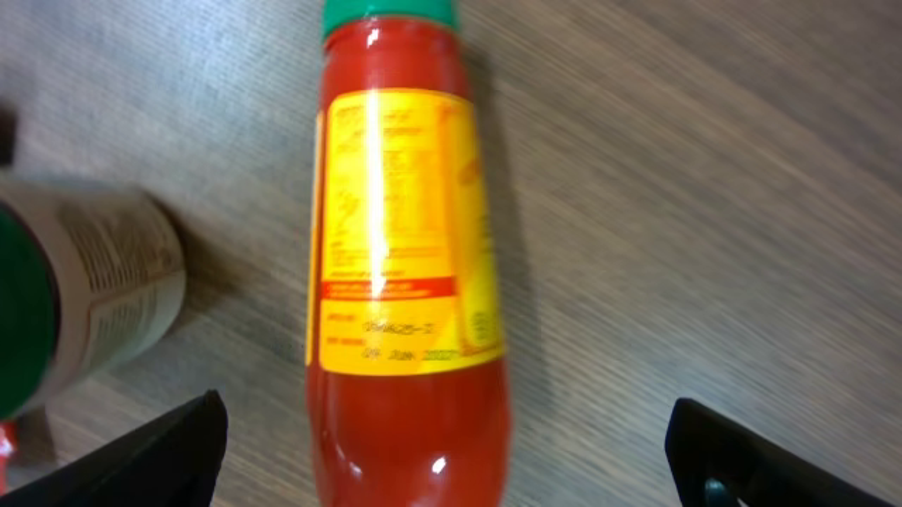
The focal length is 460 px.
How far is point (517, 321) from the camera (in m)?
0.174
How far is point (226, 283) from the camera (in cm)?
17.1
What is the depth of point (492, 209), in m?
0.169
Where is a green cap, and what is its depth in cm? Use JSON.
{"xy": [26, 286], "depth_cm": 10.0}
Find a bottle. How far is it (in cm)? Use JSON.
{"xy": [409, 409], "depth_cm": 11.2}
